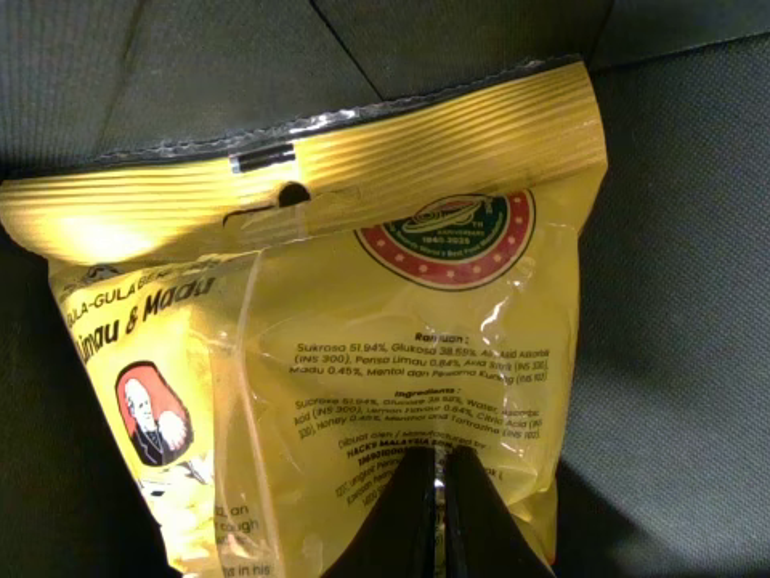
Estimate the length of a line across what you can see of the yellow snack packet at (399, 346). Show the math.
Real size ≈ 9.6 cm
Edges: (102, 409), (576, 309)
Size in the image = √((576 - 102)² + (409 - 309)²) = 484 px
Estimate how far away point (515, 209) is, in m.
0.098
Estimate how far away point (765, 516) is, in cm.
11.3
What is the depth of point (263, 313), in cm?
9.0
